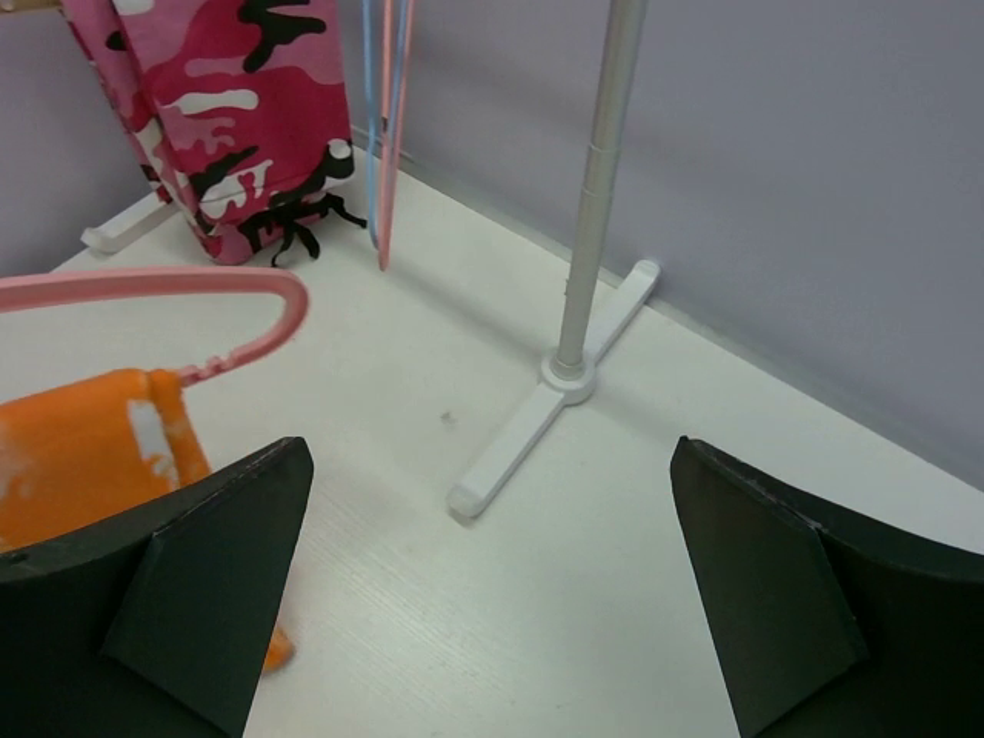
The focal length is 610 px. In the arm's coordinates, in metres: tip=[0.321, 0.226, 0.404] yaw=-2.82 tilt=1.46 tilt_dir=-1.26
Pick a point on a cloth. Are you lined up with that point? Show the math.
Cloth: at (94, 446)
Spot straight below the gripper: (461, 677)
Error right in the picture ≈ -0.211 m
Error up in the picture ≈ 0.085 m
Picture right, in the arm's axes = (cos(yaw), sin(yaw)) = (cos(-2.82), sin(-2.82)) = (-0.949, -0.316)
Picture up, in the arm's axes = (-sin(yaw), cos(yaw)) = (0.316, -0.949)
Move = error right × picture right + error up × picture up = -0.211 × (-0.949, -0.316) + 0.085 × (0.316, -0.949) = (0.227, -0.014) m
Goal = tip + move = (0.321, 0.226) + (0.227, -0.014) = (0.548, 0.212) m
Distance to move = √(0.227² + (-0.014)²) = 0.227 m
Lined up (within 0.02 m)? 0.227 ≥ 0.02, so no
